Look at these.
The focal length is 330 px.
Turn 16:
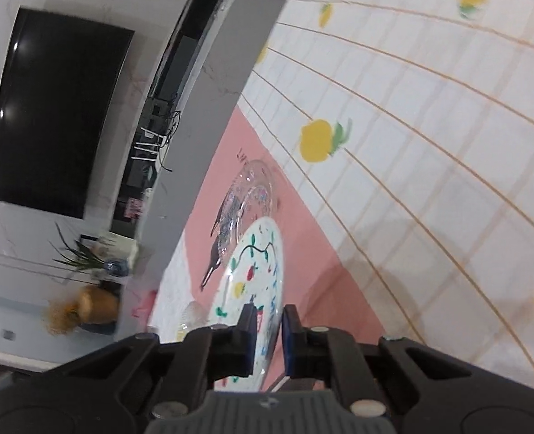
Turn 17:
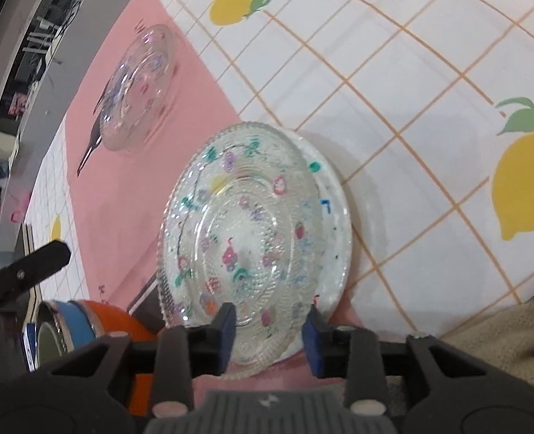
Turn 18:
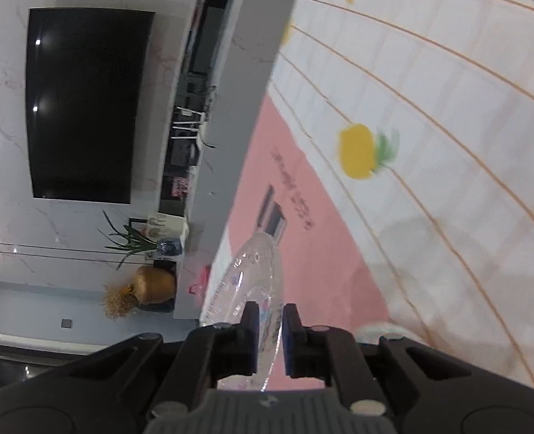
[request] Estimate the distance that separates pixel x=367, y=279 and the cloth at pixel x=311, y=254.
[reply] 91 mm
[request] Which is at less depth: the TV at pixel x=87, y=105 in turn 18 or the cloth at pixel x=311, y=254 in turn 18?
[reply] the cloth
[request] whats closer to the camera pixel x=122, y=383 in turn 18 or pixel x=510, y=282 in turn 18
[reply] pixel x=122, y=383 in turn 18
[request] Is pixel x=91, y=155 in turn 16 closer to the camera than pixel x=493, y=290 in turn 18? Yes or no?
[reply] no
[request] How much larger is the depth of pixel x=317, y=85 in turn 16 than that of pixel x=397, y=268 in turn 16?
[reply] 140 mm
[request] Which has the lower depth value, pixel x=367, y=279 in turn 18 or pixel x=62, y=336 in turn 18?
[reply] pixel x=367, y=279 in turn 18
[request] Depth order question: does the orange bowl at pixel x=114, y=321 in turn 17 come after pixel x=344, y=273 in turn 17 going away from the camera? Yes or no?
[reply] yes
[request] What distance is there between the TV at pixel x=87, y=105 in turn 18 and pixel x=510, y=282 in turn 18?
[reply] 1871 mm
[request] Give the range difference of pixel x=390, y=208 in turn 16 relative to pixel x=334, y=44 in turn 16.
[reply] -107 mm
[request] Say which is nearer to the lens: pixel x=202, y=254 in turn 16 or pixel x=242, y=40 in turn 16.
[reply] pixel x=202, y=254 in turn 16
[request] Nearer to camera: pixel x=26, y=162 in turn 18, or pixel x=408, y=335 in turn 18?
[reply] pixel x=408, y=335 in turn 18
